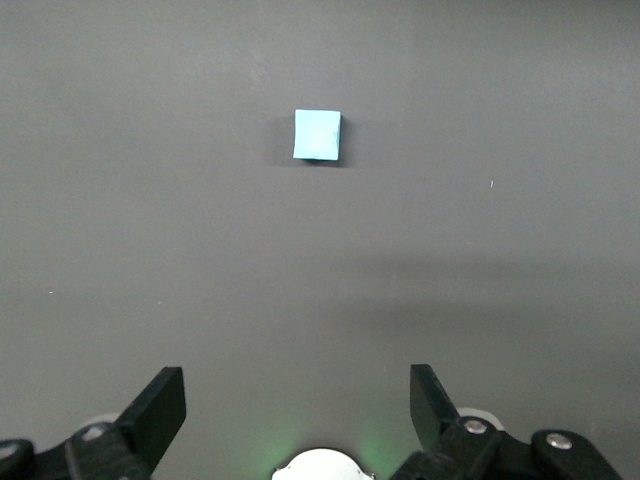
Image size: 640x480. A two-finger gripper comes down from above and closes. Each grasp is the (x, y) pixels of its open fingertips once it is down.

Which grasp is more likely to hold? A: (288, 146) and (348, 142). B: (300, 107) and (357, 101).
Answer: A

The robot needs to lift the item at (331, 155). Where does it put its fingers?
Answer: [[291, 134], [347, 137]]

